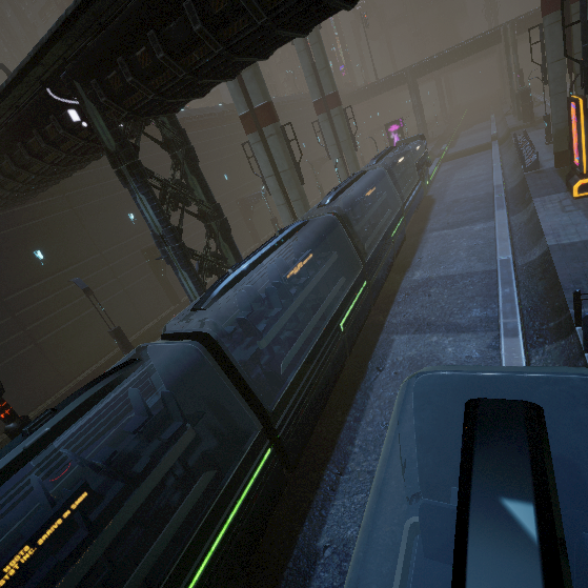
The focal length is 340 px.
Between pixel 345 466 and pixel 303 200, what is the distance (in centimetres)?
1463

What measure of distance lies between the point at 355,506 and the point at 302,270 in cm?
703

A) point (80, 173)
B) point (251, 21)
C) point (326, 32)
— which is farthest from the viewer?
point (326, 32)

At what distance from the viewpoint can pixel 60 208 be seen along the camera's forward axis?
21.3m

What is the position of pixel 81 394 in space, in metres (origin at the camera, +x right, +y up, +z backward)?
(-3.76, -1.77, -6.25)

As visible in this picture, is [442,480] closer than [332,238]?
Yes

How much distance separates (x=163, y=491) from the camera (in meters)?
8.73

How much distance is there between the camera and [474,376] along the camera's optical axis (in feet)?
11.9

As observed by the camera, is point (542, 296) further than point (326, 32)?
No

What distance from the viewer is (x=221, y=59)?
8.32 metres

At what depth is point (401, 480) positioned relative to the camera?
29.9 ft

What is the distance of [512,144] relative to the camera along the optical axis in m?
33.7

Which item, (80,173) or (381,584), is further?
(80,173)

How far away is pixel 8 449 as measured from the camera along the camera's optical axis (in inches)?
216

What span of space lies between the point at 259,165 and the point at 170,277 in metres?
12.4

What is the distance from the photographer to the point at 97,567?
718cm

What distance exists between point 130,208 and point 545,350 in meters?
26.2

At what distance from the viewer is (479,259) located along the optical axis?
1759 centimetres

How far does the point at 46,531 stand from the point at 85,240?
21.5 meters

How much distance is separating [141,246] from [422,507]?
26.2 m

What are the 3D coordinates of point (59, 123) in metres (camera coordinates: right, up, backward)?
(-7.51, 5.50, -10.94)

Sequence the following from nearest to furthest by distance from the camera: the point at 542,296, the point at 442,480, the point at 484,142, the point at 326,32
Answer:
the point at 442,480, the point at 542,296, the point at 484,142, the point at 326,32

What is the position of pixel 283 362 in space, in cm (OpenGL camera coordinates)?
(-27, -189, -953)
